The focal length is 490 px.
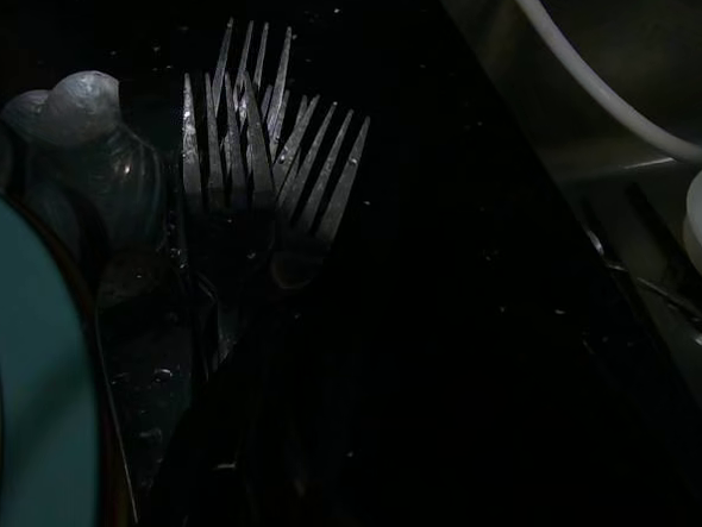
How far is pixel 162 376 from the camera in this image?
0.092m

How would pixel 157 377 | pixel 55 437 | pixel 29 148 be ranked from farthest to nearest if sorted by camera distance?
1. pixel 29 148
2. pixel 157 377
3. pixel 55 437

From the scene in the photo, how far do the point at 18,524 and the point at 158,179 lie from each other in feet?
0.244

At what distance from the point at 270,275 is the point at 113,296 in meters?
0.032

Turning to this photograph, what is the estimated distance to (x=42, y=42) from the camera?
0.632 ft

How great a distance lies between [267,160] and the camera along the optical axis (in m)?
0.125

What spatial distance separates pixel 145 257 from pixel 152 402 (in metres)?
0.033

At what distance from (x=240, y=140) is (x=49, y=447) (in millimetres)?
83

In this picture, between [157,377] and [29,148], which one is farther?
[29,148]

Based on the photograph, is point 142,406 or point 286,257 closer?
point 142,406

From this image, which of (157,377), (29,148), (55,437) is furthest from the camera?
(29,148)

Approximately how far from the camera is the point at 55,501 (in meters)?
0.080

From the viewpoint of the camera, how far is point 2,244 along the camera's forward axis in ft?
0.342

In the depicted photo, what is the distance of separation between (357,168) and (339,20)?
0.359ft

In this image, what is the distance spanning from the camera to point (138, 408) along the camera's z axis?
8.8 centimetres

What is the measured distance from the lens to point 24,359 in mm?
89

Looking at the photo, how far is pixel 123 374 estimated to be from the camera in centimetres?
9.0

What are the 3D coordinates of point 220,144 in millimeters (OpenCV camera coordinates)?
(-34, -31, 128)

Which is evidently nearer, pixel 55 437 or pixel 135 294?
pixel 55 437

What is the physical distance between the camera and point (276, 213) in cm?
11.8

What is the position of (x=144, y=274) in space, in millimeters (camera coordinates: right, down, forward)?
(-43, 2, 103)

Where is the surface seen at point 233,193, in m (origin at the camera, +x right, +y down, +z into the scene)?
(-0.029, -0.017, 0.120)

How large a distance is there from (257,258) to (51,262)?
41 millimetres
